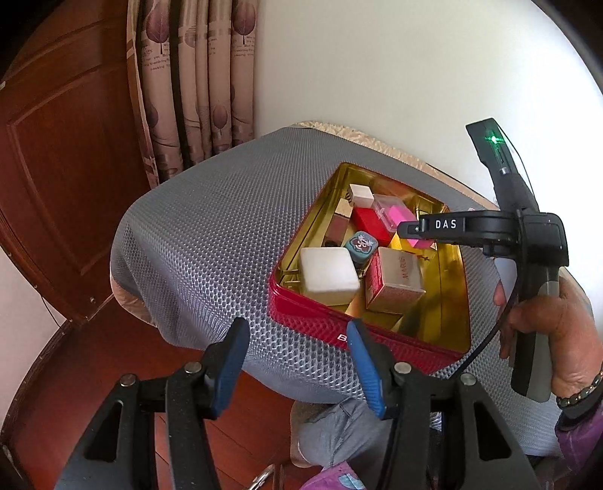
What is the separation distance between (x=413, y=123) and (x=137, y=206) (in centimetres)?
66.6

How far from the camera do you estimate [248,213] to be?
30.3 cm

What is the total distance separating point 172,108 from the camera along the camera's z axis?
50.9 cm

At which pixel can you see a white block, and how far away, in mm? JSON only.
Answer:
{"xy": [328, 275], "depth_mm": 200}

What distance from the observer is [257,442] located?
0.582m

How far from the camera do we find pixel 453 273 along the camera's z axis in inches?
8.61

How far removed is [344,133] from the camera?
1.861 feet

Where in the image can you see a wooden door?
(63, 180)

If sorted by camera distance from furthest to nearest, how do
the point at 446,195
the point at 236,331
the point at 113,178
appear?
the point at 113,178 > the point at 446,195 > the point at 236,331

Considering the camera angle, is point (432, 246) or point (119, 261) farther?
point (119, 261)

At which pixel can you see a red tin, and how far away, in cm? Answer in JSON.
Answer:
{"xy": [402, 346], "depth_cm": 15.6}

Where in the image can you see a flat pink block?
(401,217)

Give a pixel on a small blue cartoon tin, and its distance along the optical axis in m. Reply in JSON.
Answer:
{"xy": [360, 246], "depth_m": 0.244}

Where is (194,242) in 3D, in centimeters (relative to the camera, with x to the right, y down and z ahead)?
(-12.4, -1.8, 26.3)

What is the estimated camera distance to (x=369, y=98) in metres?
0.521

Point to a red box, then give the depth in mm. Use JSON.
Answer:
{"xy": [371, 224], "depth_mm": 285}

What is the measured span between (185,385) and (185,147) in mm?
791

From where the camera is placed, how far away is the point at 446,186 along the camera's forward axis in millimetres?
458

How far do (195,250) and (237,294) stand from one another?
81mm

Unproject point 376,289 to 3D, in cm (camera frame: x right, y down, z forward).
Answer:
(7.2, 2.9, 19.8)

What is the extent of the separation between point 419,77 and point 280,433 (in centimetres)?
113.4

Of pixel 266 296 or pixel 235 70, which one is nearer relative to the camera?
pixel 266 296

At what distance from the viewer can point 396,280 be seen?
0.622 feet
